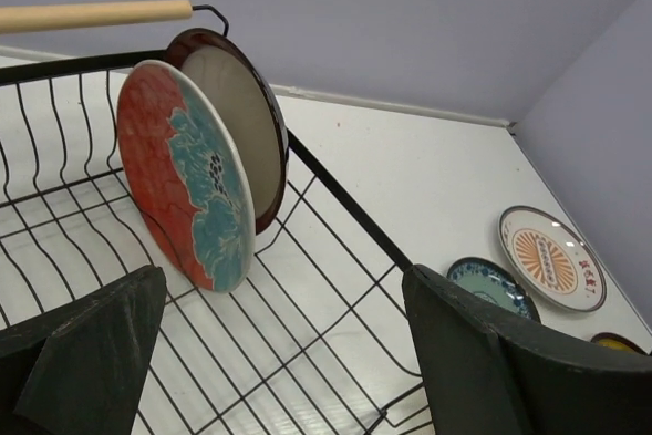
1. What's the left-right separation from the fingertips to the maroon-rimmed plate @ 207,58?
I'd say 0.077 m left.
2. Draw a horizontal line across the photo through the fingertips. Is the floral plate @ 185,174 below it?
No.
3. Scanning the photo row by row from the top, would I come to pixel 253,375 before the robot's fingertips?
No.
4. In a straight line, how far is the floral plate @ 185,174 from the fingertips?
About 0.270 m from the floral plate @ 185,174.
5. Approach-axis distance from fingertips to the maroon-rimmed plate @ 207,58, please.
Something like 0.276 m.
